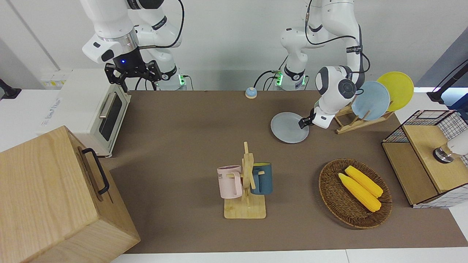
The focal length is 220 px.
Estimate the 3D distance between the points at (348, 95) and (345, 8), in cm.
30.8
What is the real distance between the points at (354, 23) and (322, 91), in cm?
26.1
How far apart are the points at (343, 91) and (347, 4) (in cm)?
30.4
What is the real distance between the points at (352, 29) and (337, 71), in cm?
15.5
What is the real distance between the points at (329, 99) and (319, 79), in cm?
9.6
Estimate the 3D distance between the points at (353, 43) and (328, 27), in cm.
11.5
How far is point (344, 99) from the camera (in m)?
0.792
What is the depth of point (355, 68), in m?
0.858
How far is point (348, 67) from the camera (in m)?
0.869
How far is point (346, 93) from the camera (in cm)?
78.2
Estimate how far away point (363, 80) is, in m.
0.859
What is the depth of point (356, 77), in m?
0.851
